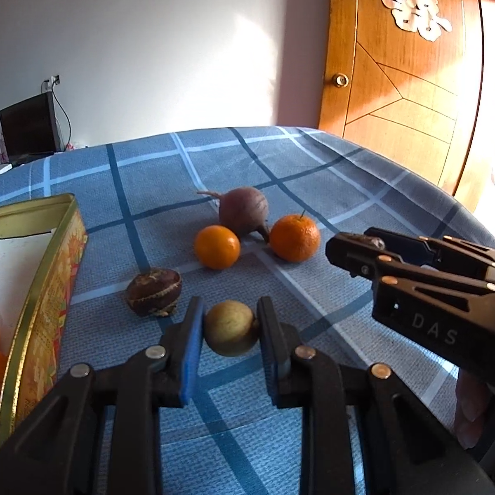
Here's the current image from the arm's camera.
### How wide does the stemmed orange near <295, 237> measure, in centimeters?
Roughly 5 cm.

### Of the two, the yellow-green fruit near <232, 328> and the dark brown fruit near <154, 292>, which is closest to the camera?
The yellow-green fruit, I think.

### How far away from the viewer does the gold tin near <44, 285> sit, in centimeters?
That's 14 cm.

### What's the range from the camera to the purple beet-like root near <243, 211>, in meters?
The camera is 0.24 m from the purple beet-like root near <243, 211>.

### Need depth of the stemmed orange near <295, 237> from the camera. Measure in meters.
Estimated at 0.21 m.

